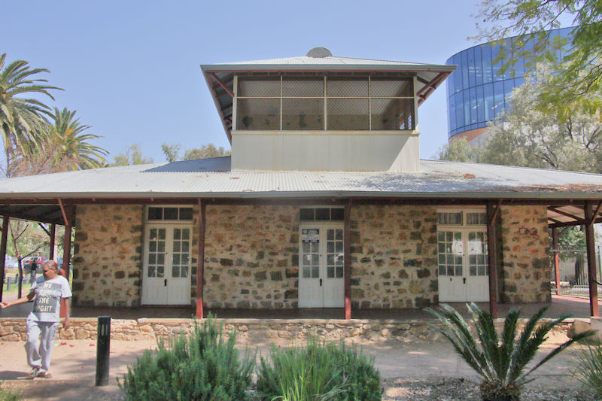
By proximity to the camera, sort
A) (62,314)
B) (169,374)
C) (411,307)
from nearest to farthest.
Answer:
(169,374) < (62,314) < (411,307)

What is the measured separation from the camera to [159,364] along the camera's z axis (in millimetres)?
3695

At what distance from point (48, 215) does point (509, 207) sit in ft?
38.9

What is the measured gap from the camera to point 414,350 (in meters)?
7.04

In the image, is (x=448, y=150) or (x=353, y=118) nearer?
(x=353, y=118)

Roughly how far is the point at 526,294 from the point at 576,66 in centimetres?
548

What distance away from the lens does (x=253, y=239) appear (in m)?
9.43

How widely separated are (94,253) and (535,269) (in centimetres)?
1060

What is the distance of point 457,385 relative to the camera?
5121mm

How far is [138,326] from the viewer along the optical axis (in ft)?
24.8

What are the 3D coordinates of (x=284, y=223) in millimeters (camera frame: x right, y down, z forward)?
(-391, 539, 9508)

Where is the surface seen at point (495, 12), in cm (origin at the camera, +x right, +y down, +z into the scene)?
(385, -373, 816)

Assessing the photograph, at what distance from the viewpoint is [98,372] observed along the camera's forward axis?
503cm

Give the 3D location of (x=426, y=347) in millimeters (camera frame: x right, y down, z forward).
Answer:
(2199, 2589, 7227)

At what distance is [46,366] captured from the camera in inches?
205

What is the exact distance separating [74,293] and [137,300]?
1435 mm

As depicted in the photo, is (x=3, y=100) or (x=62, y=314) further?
(x=3, y=100)

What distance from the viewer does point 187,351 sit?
3.97 m

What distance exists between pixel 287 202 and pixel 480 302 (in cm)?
550

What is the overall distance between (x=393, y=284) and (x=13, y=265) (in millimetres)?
34649

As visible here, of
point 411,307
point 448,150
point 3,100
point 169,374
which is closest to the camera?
point 169,374

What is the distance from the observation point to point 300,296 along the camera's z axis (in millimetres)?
9484

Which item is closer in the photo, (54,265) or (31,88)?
(54,265)
